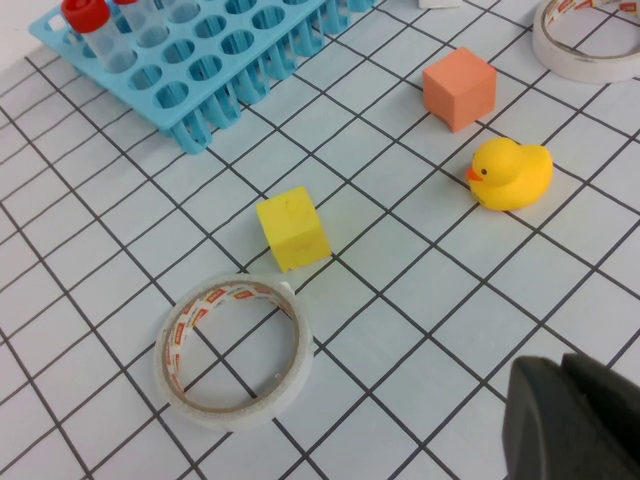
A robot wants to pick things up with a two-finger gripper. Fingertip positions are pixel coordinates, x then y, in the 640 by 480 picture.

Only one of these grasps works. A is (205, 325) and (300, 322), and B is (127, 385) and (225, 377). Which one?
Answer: B

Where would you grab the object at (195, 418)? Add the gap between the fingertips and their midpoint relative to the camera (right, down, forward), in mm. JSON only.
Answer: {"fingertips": [[152, 412], [201, 377]], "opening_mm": 33, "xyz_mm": [-83, 86, 351]}

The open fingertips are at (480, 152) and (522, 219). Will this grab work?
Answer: Yes

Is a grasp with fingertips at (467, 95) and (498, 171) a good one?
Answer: No

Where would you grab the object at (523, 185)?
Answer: [[446, 184], [573, 166]]

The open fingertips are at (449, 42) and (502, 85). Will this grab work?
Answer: No

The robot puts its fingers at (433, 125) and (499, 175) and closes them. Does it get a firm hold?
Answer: No

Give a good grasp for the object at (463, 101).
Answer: [[403, 107], [515, 98]]

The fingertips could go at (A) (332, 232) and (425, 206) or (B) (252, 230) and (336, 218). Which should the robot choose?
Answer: B

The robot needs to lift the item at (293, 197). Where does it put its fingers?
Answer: [[255, 254], [337, 224]]

